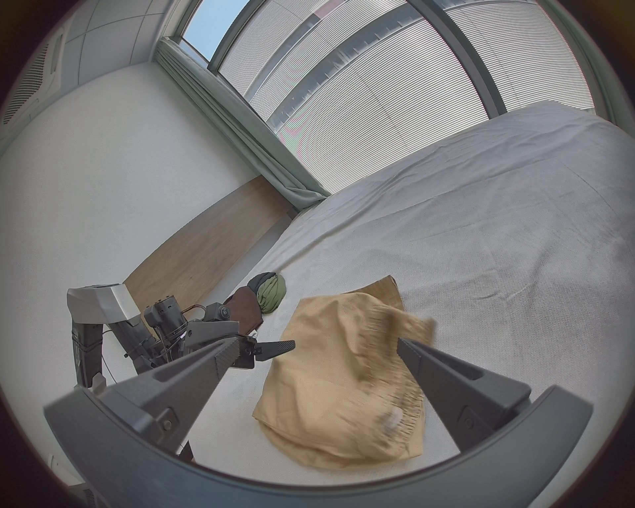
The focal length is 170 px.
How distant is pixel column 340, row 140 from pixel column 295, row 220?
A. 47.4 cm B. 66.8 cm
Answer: B. 66.8 cm
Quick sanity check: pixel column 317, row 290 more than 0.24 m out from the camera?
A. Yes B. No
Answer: A. Yes
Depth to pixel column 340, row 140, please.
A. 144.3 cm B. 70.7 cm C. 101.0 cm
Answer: C. 101.0 cm
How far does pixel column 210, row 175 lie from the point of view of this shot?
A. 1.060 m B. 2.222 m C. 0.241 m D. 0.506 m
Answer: A. 1.060 m
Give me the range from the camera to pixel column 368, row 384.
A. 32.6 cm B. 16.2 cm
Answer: B. 16.2 cm
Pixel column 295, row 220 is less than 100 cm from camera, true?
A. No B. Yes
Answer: A. No
